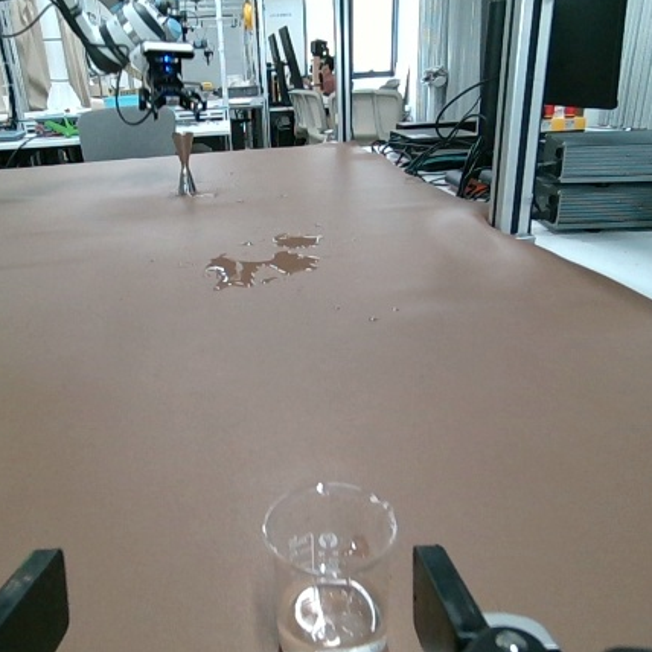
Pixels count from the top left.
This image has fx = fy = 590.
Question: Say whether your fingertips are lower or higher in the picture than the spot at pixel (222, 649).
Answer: Higher

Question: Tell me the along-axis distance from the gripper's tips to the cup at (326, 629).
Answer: About 6 centimeters

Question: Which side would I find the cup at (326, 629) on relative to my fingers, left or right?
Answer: Right

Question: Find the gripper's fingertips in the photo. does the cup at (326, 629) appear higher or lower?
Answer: Lower

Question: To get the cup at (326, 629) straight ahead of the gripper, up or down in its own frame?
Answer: Down

